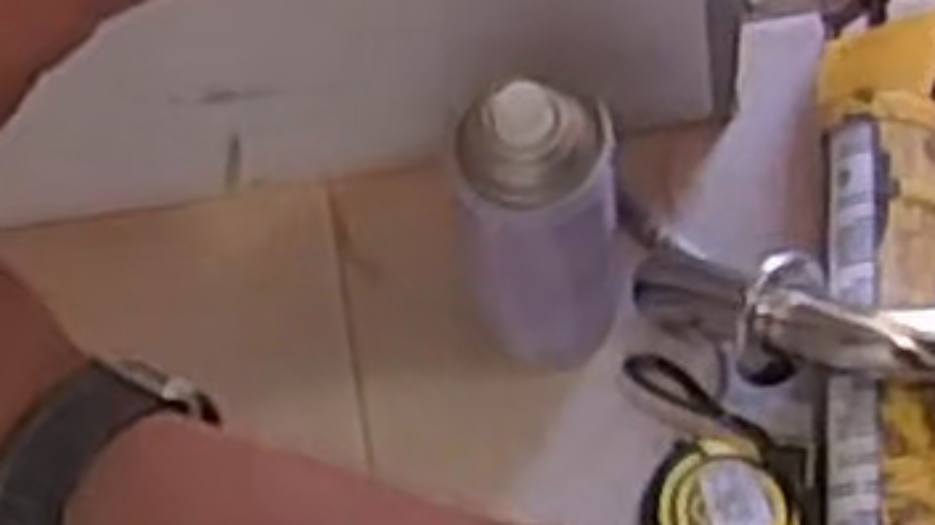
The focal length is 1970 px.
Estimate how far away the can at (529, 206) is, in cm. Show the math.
Edges: (529, 80), (553, 368)
Real size ≈ 11.7 cm
Apparent size = √((553 - 529)² + (368 - 80)²) = 289 px
Distance from the camera = focal length × real size / apparent size = 1970 × 11.7 / 289 = 79.8 cm
